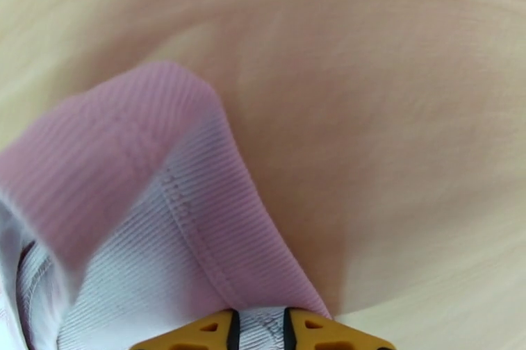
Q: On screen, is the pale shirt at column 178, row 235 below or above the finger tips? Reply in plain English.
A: The pale shirt at column 178, row 235 appears above the finger tips in the frame.
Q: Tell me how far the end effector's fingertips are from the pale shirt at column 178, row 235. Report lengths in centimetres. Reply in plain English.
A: About 4.1 cm from the pale shirt at column 178, row 235.
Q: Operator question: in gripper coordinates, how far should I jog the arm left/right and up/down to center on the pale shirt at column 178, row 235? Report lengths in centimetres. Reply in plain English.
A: You'd move 2.4 cm to the left and 3.3 cm up.
